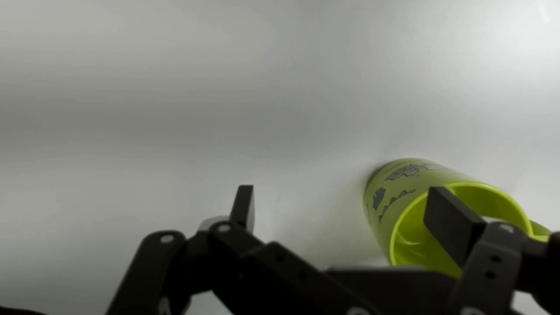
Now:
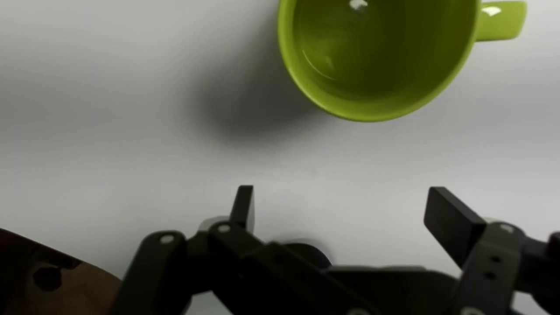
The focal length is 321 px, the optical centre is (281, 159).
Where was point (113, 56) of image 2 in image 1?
[217, 194]
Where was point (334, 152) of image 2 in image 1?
hidden
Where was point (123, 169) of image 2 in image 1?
hidden
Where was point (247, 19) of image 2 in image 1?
[332, 185]
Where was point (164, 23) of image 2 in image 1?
[265, 178]
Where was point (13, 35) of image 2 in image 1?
[138, 167]
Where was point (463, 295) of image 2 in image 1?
on the gripper
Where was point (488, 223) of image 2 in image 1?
on the gripper
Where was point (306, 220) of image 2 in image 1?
out of view
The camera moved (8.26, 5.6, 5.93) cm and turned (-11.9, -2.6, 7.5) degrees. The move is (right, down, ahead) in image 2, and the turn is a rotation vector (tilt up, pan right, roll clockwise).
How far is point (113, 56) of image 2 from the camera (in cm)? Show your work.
In image 1: (217, 194)
Lens distortion: small
Without the rotation = (217, 194) rotated by (11.9, 2.6, -7.5) degrees = (233, 134)
Parallax in x = 233 - 113 = 120 px
Pixels from centre = 233 - 281 = -48 px
Depth = (focal length * move right - pixels from centre * move ahead) / parallax = (321 * 8.26 - (-48) * 5.93) / 120 = (2651.46 - (-284.64)) / 120 = 2936.1 / 120 = 24.5 cm
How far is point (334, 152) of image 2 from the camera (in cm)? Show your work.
In image 1: hidden, so can't triangulate
Depth ≈ 26.3 cm
